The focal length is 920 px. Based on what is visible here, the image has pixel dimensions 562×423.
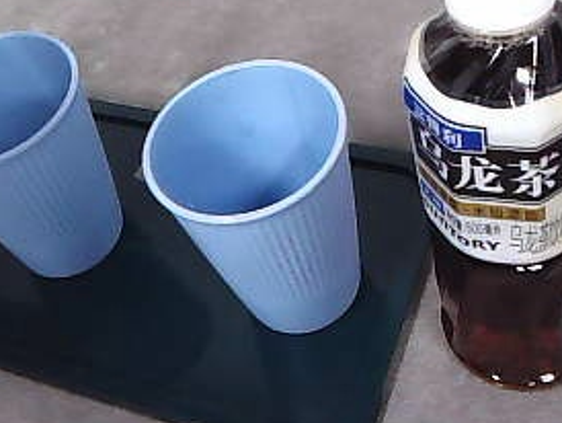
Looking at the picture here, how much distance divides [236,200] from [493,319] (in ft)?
0.435

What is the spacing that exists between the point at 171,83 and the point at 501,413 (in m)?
0.265

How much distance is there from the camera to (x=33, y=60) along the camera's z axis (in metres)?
0.429

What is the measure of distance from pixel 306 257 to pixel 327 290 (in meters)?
0.034

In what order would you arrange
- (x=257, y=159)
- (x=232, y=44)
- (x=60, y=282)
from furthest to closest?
(x=232, y=44) → (x=60, y=282) → (x=257, y=159)

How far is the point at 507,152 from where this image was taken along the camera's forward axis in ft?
0.885

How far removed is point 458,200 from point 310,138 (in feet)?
0.375

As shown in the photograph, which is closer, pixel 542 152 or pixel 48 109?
pixel 542 152

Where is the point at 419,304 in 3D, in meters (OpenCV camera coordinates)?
(0.062, 0.041, 0.423)

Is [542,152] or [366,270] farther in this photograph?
[366,270]

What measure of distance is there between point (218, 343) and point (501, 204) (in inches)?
7.13

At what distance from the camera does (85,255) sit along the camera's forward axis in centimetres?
46.0

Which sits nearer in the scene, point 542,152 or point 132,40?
point 542,152

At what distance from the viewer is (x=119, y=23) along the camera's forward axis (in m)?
0.579

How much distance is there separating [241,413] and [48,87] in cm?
17.5

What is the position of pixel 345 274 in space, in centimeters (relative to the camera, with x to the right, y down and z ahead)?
(2.8, 2.7, 40.4)

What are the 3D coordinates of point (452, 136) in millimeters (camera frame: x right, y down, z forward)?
(51, -22, 272)

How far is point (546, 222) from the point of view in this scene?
29.6cm

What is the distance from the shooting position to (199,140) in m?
0.396

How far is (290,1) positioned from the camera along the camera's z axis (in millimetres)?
559

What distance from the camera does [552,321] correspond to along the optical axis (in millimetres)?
353

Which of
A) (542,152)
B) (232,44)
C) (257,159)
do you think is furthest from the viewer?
(232,44)

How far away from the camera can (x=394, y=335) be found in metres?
0.413
